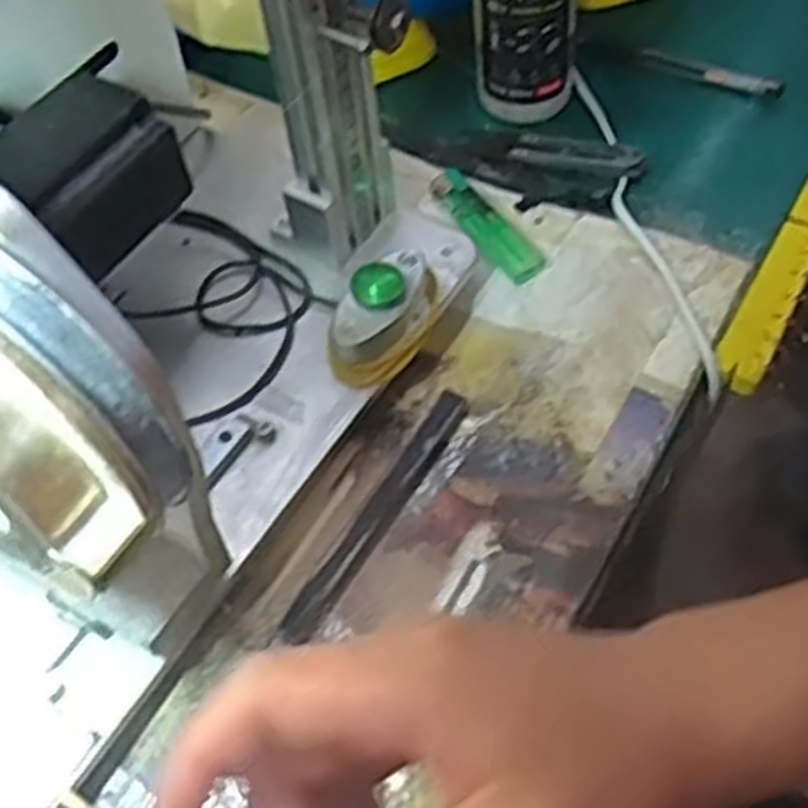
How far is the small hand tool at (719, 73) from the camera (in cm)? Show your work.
Opposite edges: (637, 56), (781, 94)
Actual size parallel to the image plane ~ 8.0 cm
Size in pixels = sqrt((781 - 637)**2 + (94 - 56)**2) = 149 px
Focal length ~ 1050 px
Depth = focal length * actual size / size in pixels = 1050 * 8.0 / 149 = 56.4 cm
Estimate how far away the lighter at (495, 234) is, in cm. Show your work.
Opposite edges: (434, 178), (535, 276)
Actual size parallel to the image plane ~ 7.0 cm
Size in pixels = sqrt((535 - 434)**2 + (276 - 178)**2) = 141 px
Depth = focal length * actual size / size in pixels = 1050 * 7.0 / 141 = 52.1 cm
